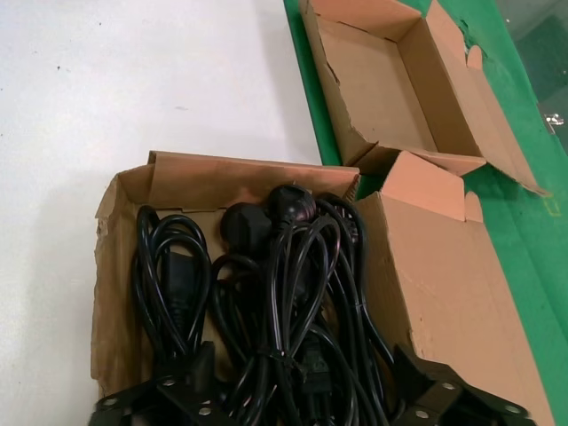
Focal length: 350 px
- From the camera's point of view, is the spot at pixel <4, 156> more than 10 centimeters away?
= yes
